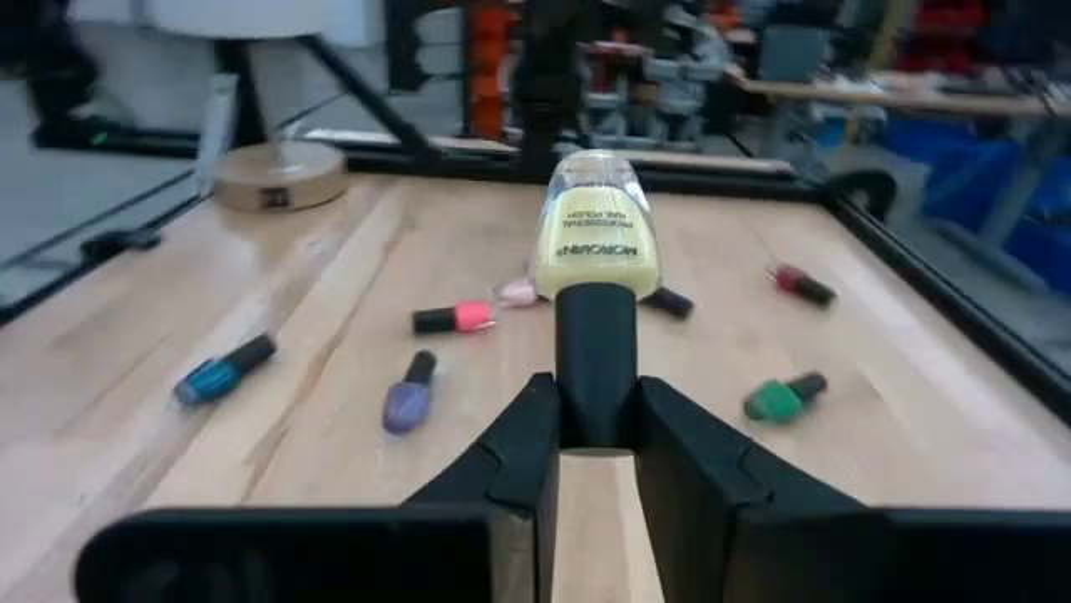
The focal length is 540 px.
### How far is the purple bottle @ [407, 407] from the dark cap @ [432, 320]? [cm]
About 9.4 centimetres

### Which has the larger distance to the camera, the dark cap @ [432, 320] or the purple bottle?
The dark cap

### Before I pick it up, is the purple bottle wider than 1 centimetre? Yes or no?
Yes

